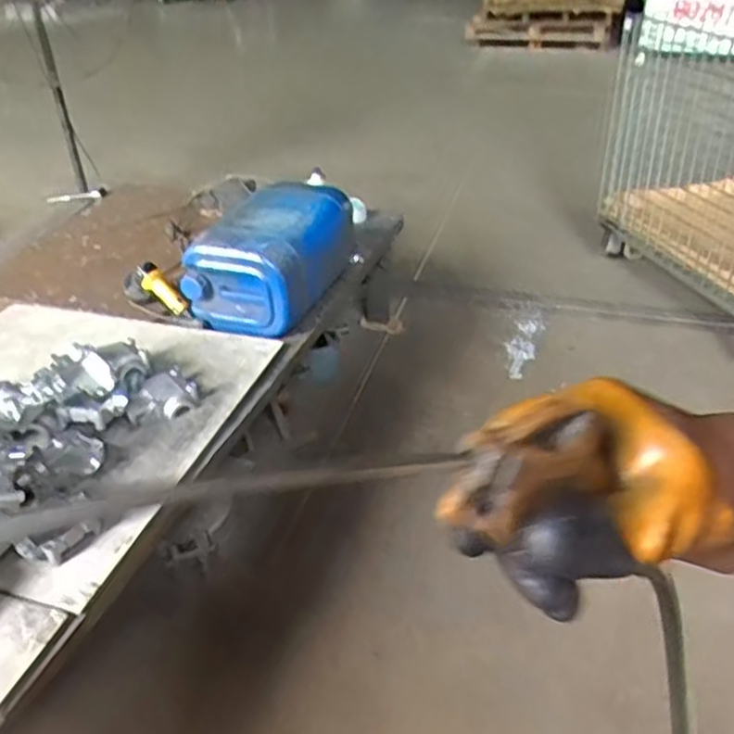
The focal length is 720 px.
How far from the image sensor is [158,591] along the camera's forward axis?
163.7 centimetres

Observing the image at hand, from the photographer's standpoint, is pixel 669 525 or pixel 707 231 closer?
pixel 669 525

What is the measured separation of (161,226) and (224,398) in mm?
953

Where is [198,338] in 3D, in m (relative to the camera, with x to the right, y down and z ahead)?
(-0.408, -0.069, 1.747)

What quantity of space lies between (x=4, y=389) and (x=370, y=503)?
993mm

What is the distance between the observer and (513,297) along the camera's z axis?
9.066 ft

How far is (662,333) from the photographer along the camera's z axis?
260.8 cm

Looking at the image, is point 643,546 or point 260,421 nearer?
point 643,546

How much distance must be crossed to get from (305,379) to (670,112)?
1459 mm

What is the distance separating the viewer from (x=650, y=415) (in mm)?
274

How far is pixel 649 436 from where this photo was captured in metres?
0.271

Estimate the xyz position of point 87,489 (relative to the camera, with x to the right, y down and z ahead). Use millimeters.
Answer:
(-511, 225, 1318)

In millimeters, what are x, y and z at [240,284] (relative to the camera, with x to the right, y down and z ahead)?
(-296, -192, 1687)

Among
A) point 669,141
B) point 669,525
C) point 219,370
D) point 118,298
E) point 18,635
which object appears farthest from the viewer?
point 669,141

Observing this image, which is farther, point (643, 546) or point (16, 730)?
point (16, 730)

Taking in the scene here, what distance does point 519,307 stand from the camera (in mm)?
2727

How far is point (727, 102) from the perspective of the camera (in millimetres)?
2317

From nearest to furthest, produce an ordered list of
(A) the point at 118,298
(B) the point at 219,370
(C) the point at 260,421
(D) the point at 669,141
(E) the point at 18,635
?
(E) the point at 18,635, (B) the point at 219,370, (A) the point at 118,298, (C) the point at 260,421, (D) the point at 669,141

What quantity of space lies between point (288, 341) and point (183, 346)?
0.807ft

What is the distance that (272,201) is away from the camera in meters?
1.814

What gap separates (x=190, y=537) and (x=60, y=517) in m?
0.483

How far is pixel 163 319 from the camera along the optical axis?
6.026ft

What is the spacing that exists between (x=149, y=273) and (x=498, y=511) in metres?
1.730
